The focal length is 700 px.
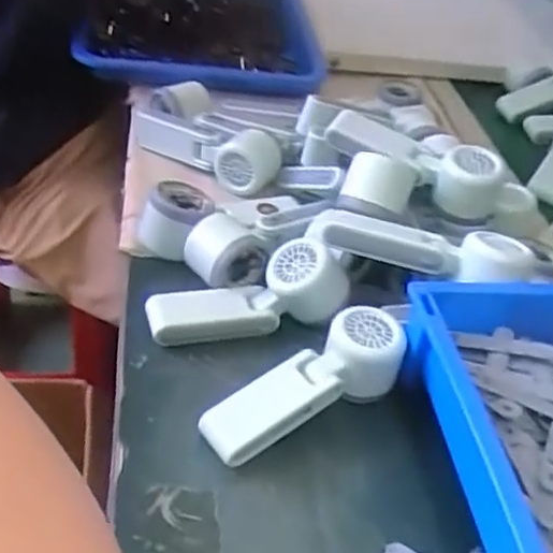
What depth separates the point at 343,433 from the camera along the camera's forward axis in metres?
0.505

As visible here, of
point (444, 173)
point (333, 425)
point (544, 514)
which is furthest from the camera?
point (444, 173)

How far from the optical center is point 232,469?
0.477m

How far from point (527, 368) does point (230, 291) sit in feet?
0.784

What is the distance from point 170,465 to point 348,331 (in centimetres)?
16.3

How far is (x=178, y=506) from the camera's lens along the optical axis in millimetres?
455

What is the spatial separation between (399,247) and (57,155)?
54.5 centimetres

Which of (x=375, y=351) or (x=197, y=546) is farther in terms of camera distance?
(x=375, y=351)

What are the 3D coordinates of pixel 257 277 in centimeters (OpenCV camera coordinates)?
(-1.7, 0.1, 61.8)

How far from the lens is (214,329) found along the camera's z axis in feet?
1.845

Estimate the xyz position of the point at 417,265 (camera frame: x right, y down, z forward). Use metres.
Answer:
(0.112, -0.009, 0.561)

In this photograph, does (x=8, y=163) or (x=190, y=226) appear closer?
(x=190, y=226)

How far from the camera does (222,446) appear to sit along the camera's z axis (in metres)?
0.482

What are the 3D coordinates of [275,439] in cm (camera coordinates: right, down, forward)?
(-0.1, 11.4, 49.3)

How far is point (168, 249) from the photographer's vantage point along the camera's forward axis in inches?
24.35

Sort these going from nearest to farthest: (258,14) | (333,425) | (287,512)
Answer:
(287,512) < (333,425) < (258,14)

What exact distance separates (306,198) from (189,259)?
0.143 meters

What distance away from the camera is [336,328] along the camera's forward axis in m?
0.534

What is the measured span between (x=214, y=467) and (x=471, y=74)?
762 millimetres

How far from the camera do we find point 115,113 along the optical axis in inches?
35.58

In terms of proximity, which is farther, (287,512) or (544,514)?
(287,512)

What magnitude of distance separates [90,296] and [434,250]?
52.7cm

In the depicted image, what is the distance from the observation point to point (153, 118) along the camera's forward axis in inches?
29.47
